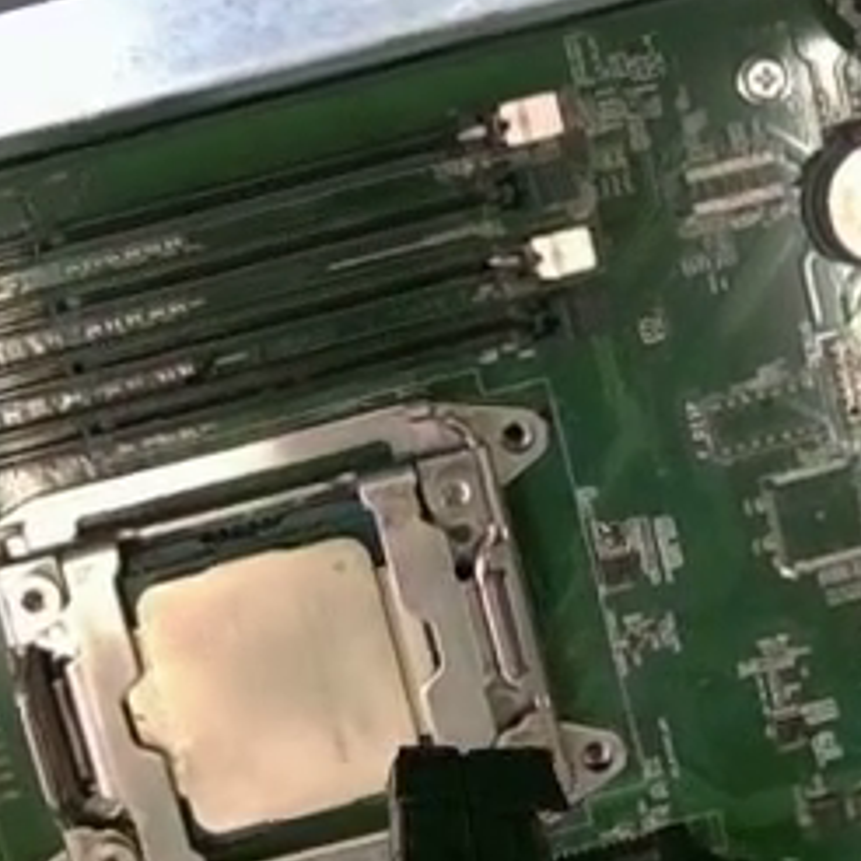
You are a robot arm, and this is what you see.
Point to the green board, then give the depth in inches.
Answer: (806, 474), 9.1 in
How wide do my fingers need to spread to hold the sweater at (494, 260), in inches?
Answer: not in this picture
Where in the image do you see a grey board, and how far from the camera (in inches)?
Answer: grey board not found
